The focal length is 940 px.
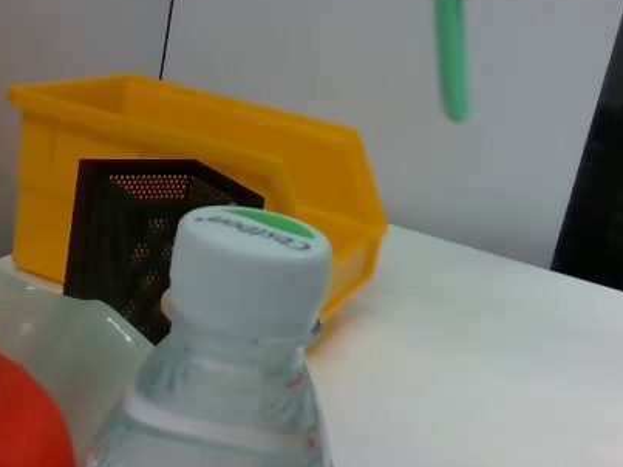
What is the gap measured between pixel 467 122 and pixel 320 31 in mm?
157

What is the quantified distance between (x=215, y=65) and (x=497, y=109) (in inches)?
10.44

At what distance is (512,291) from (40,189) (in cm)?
37.6

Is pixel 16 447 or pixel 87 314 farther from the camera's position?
pixel 87 314

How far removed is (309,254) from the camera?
17.8cm

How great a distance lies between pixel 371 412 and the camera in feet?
1.68

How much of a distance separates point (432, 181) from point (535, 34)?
15.7 cm

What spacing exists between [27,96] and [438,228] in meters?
0.45

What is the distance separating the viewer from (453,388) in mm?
561

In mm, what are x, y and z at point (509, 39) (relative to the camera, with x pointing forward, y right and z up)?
(828, 171, 169)

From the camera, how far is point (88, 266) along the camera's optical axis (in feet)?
1.51

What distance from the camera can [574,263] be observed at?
1.78 m

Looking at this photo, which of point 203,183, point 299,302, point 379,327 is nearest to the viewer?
point 299,302

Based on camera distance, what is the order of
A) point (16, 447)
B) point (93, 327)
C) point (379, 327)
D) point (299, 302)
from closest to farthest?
point (299, 302) → point (16, 447) → point (93, 327) → point (379, 327)

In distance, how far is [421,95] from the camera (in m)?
0.86

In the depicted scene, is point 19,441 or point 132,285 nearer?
point 19,441

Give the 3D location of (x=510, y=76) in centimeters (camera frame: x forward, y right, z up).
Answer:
(83.6, 17.4, 13.8)

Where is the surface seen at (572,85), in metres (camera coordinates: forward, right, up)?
(0.827, 0.223, 0.127)

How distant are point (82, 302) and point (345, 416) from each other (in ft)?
0.51

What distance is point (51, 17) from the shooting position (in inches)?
27.56

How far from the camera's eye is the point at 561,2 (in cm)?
81.0

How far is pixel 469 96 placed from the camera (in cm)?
84.8
